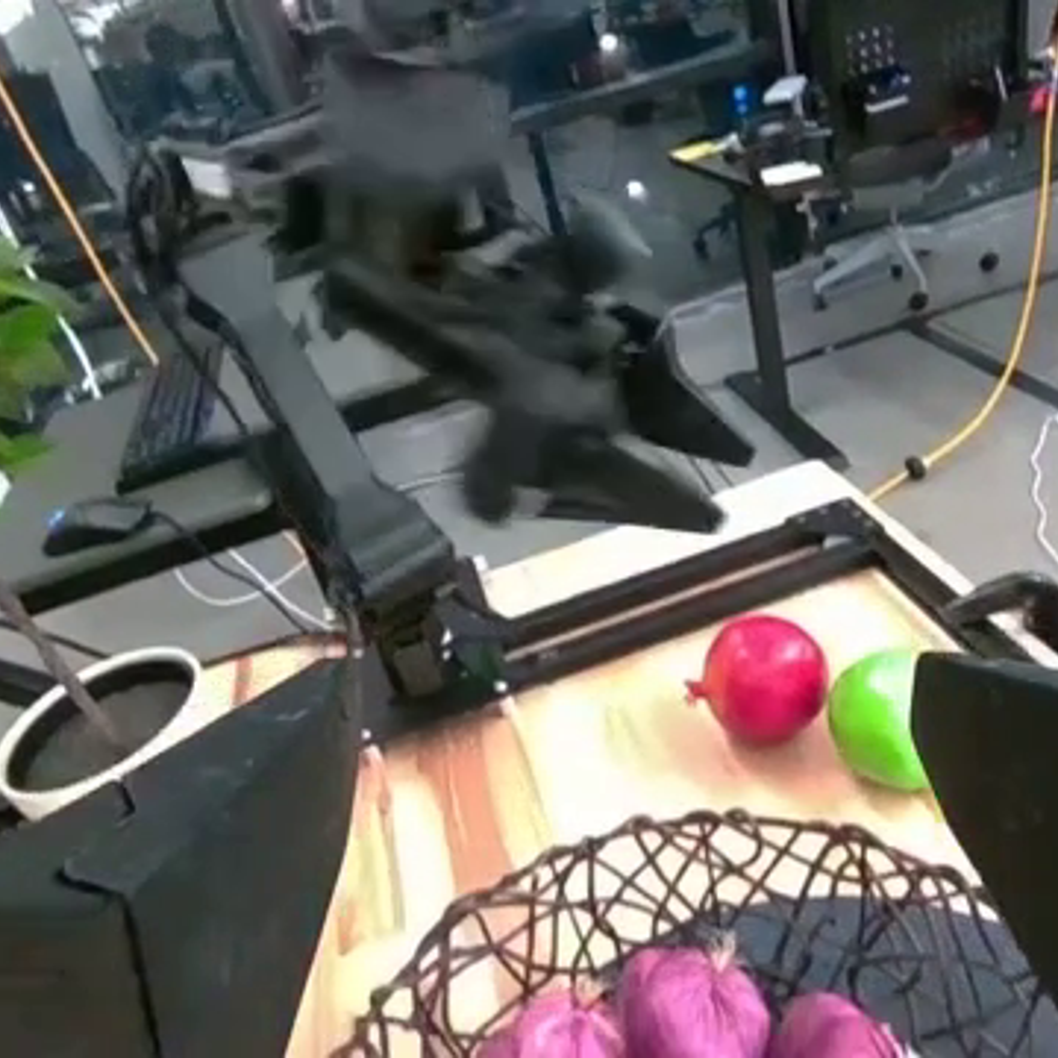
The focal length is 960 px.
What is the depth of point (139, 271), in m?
0.612
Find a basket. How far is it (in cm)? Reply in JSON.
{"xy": [850, 921], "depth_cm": 44.3}
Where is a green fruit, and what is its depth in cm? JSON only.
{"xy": [871, 695], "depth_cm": 54.3}
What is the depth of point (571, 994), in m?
0.387
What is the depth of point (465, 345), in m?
0.405
